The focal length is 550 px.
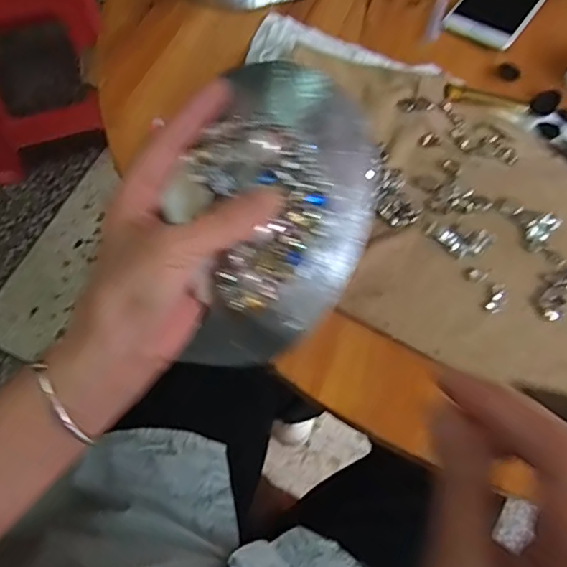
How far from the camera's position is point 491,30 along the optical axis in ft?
1.988

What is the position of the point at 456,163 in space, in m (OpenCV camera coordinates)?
(0.156, -0.109, 0.508)

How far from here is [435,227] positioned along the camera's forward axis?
0.482 metres

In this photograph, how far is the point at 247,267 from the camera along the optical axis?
29.4 centimetres

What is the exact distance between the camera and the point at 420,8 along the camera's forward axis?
0.616 meters

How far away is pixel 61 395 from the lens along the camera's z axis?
10.20 inches

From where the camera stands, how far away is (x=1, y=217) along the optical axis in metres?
1.241

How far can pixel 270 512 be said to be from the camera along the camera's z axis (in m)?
0.589

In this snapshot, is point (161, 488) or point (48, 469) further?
point (161, 488)

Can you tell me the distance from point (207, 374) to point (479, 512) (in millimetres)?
374

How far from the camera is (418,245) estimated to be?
474 mm

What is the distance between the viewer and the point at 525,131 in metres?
0.539

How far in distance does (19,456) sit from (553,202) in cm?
46.8

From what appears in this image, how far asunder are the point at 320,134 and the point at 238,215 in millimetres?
56

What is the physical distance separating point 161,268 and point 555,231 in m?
0.380

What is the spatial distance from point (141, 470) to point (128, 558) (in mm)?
95

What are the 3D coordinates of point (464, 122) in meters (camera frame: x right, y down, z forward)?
(0.173, -0.155, 0.535)

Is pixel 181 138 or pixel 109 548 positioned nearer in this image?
pixel 181 138

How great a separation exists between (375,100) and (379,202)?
11.6cm

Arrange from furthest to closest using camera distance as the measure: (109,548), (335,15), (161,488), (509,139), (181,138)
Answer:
1. (335,15)
2. (509,139)
3. (161,488)
4. (109,548)
5. (181,138)

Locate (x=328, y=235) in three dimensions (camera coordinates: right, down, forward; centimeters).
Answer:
(2.4, -2.6, 29.9)

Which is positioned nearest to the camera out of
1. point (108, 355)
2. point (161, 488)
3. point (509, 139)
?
point (108, 355)

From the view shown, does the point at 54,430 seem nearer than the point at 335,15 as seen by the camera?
Yes
